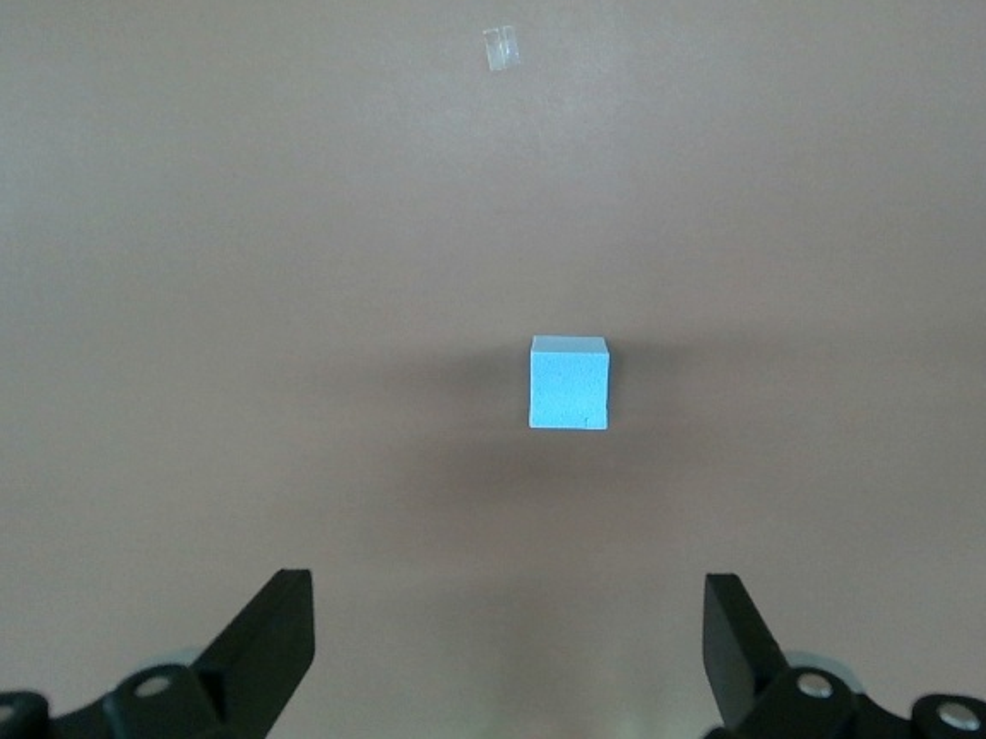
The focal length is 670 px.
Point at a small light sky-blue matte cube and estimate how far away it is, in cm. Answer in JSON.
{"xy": [569, 366], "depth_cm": 50.5}
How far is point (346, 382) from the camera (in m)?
0.569
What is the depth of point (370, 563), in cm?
60.9
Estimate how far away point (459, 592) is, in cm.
61.5
